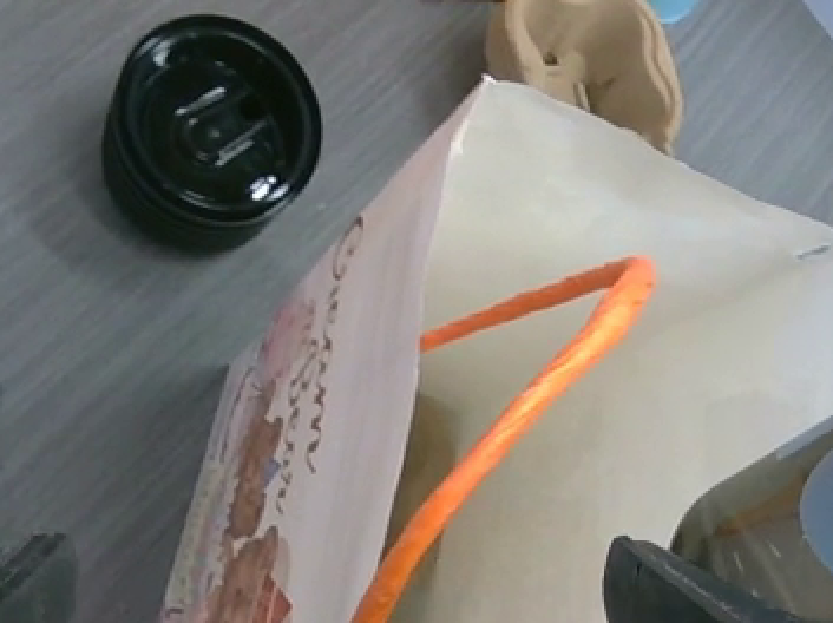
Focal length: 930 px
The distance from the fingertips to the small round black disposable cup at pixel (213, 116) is 309 millimeters.
